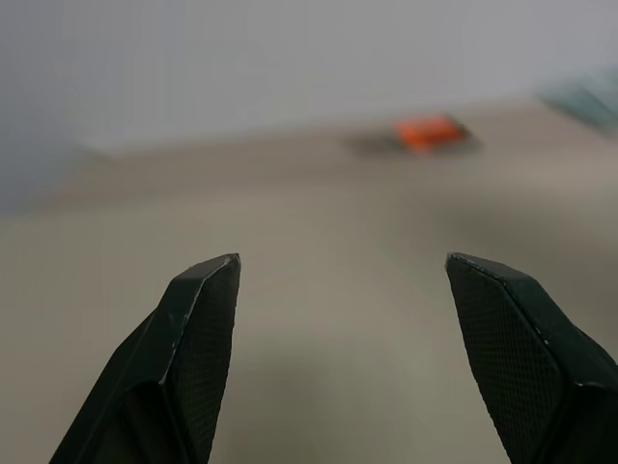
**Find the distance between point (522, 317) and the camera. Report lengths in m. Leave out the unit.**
0.067

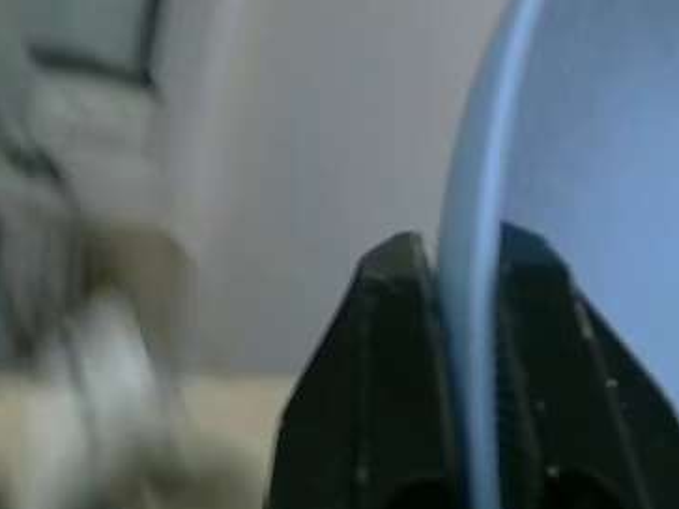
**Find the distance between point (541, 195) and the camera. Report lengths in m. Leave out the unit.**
0.114

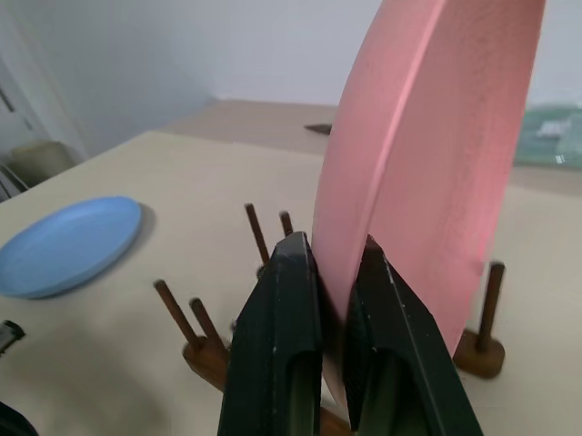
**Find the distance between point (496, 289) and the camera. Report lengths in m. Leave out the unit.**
0.224

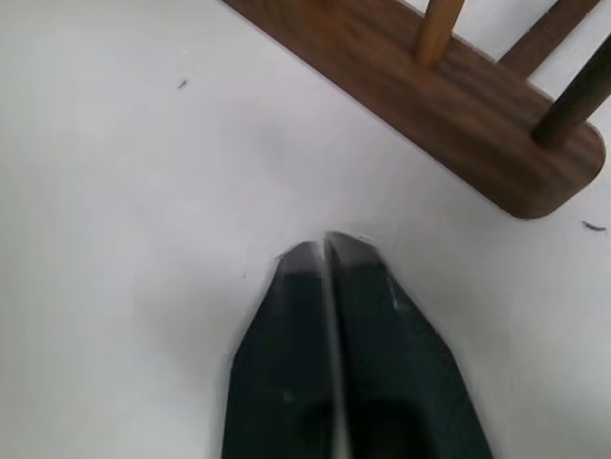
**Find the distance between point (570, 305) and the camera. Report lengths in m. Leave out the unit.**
0.118

